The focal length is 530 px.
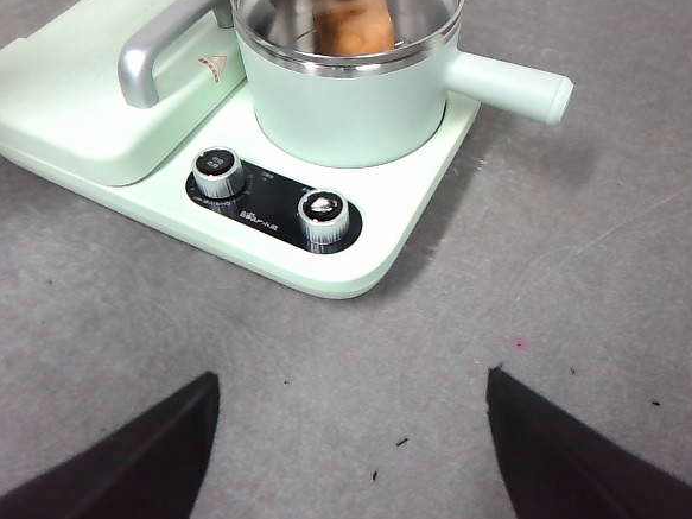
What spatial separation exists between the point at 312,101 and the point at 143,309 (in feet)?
0.635

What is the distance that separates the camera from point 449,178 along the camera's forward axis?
1.510ft

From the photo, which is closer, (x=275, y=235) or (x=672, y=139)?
(x=275, y=235)

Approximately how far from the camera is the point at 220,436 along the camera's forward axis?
339mm

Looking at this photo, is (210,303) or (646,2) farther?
(646,2)

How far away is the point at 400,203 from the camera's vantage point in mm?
374

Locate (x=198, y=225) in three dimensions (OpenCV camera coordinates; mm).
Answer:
(-100, -24, 366)

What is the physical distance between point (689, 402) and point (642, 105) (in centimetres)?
29.5

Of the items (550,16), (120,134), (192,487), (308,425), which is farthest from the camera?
(550,16)

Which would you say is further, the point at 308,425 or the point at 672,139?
the point at 672,139

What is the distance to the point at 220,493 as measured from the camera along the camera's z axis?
1.051ft

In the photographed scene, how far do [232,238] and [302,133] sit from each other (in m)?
0.089

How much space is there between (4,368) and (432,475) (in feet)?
0.966

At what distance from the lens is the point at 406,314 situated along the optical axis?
0.386 meters

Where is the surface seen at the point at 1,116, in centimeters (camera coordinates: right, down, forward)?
(-24.7, -10.3, 38.8)

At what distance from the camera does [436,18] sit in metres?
0.385

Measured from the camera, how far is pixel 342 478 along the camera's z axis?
324mm

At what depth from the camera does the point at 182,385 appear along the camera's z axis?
359 mm

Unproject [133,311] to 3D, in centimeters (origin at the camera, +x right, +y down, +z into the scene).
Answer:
(-15.5, 3.8, 39.2)

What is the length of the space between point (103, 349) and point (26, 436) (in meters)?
0.069

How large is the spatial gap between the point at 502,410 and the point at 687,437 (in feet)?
0.984

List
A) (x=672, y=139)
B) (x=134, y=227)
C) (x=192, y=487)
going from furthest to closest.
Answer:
1. (x=672, y=139)
2. (x=134, y=227)
3. (x=192, y=487)

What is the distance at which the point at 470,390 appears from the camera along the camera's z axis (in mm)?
353
